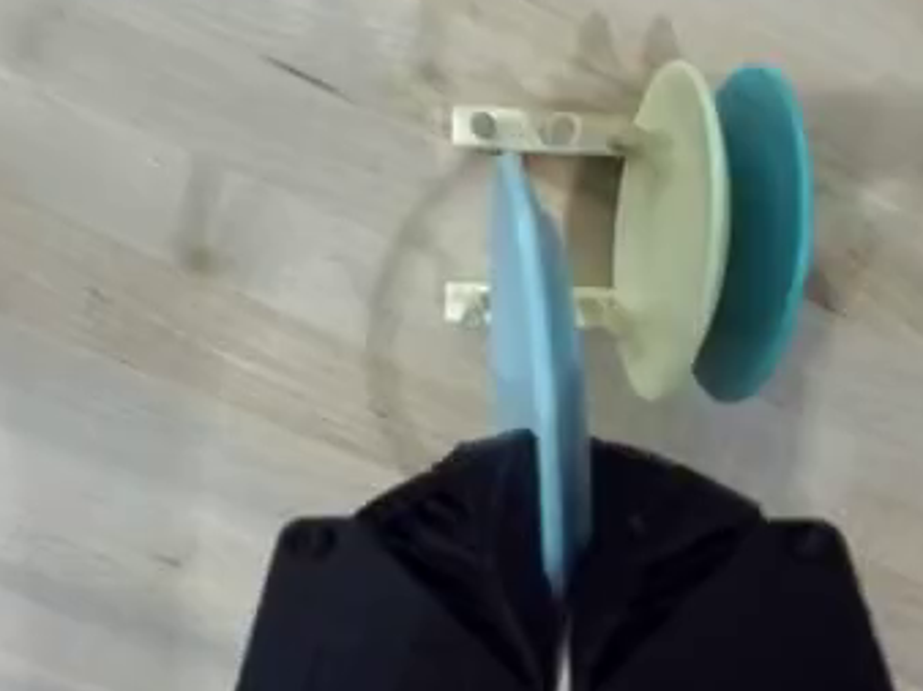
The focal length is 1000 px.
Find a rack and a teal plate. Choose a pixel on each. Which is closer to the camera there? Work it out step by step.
Rack: at (542, 129), depth ≈ 38.0 cm
Teal plate: at (765, 189), depth ≈ 31.0 cm
Comparison: 31.0 < 38.0
Closer to the camera: teal plate
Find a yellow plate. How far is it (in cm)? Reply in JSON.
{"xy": [670, 222], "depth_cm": 33.6}
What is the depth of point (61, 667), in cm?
43.6
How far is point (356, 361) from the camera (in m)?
0.413
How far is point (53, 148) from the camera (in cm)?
39.1
